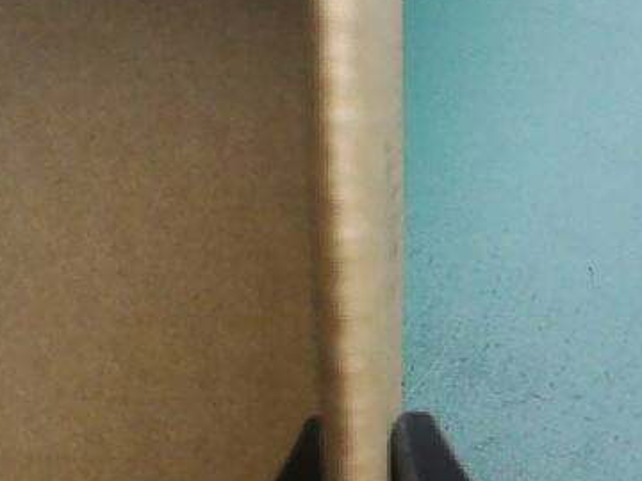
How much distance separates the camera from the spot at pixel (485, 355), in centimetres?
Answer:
45.1
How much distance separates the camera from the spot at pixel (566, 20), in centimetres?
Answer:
54.4
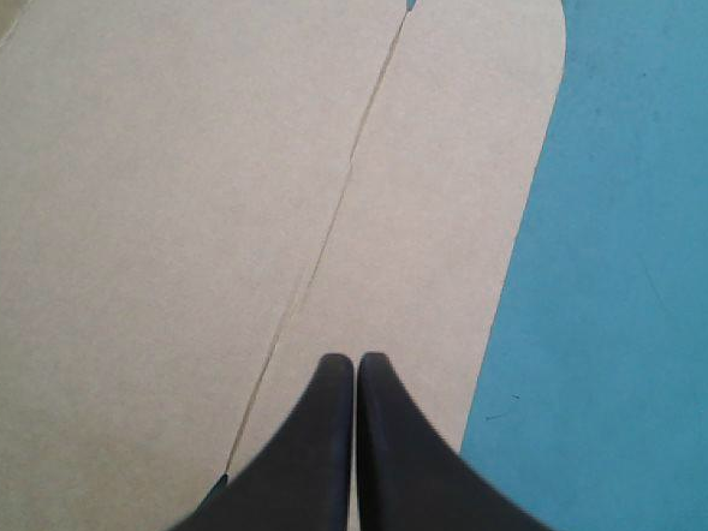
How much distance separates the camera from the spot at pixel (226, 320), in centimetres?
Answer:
28.7
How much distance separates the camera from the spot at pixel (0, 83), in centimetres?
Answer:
29.4
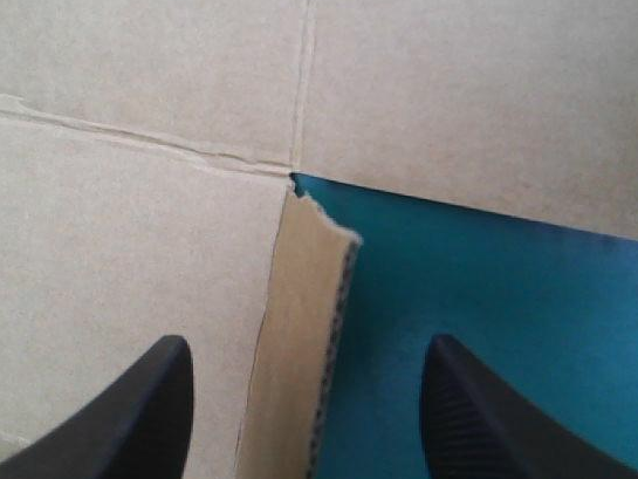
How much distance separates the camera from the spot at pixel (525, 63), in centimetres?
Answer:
14.1
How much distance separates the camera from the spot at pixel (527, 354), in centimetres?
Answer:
15.6
